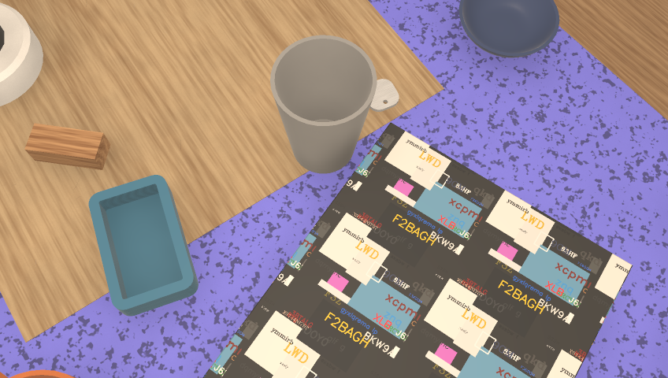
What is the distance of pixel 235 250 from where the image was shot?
505 millimetres

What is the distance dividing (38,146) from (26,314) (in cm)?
12.9

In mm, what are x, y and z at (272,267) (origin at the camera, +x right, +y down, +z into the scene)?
(-47, 60, 500)

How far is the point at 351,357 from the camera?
420 mm

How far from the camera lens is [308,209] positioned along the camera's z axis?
519mm

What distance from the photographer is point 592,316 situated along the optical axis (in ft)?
1.422

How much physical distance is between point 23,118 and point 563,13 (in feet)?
4.777

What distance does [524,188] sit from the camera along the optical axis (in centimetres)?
53.0

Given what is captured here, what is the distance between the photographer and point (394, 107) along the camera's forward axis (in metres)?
0.557

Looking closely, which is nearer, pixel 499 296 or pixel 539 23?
pixel 499 296

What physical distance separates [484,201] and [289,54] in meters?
0.173

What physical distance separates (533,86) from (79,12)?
409 mm

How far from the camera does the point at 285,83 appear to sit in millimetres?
477

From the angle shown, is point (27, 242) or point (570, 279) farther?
point (27, 242)

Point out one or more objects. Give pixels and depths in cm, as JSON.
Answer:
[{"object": "tray", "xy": [142, 246], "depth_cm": 50.1}, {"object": "cup", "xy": [323, 95], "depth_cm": 51.9}]

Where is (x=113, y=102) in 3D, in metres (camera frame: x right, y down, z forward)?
(-0.186, -0.073, 0.554)

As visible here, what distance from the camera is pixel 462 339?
426mm

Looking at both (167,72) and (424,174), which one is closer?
(424,174)
